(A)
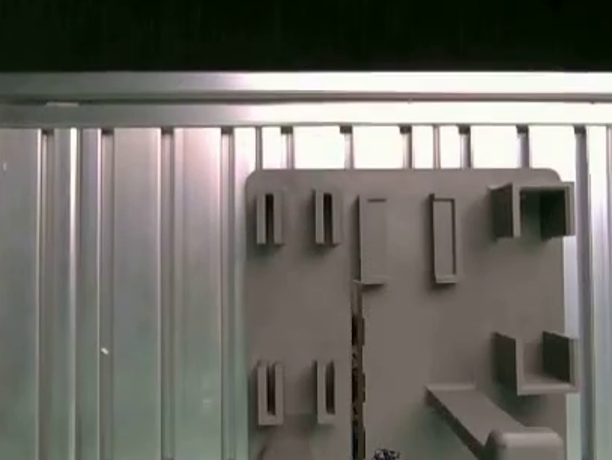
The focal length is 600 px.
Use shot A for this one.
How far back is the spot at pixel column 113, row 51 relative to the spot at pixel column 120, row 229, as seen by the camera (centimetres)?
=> 79.9 centimetres
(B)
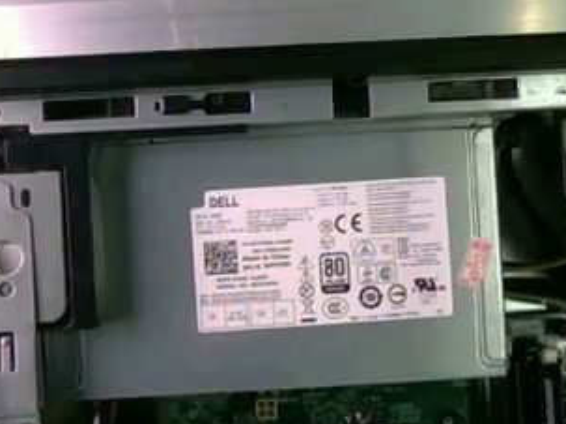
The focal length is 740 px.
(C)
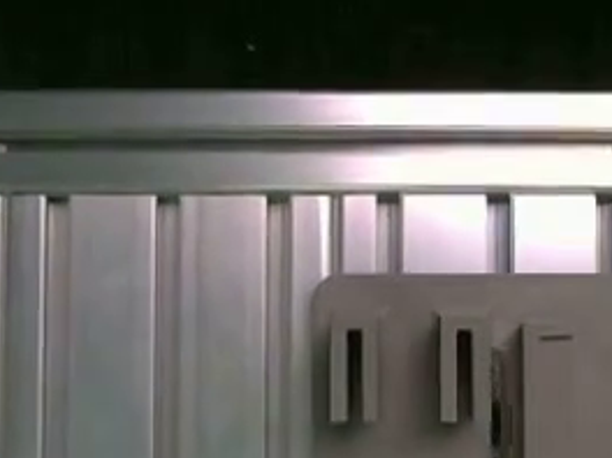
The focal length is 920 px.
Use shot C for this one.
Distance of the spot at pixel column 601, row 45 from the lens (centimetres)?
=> 110.5 centimetres
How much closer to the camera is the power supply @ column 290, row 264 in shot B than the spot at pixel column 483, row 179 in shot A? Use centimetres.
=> 16.4 centimetres
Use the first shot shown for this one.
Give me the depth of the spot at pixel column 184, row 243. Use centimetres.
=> 39.2 centimetres
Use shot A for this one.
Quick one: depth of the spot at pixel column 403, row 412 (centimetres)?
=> 38.1 centimetres
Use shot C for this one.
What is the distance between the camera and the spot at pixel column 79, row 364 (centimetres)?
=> 33.8 centimetres
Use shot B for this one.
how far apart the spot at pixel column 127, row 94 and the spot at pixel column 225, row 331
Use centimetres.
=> 7.6 centimetres
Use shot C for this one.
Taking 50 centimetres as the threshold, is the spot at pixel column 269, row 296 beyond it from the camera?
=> no
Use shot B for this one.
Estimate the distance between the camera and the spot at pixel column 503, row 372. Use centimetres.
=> 22.8 centimetres
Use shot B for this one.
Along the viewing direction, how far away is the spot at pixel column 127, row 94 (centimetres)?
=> 21.4 centimetres
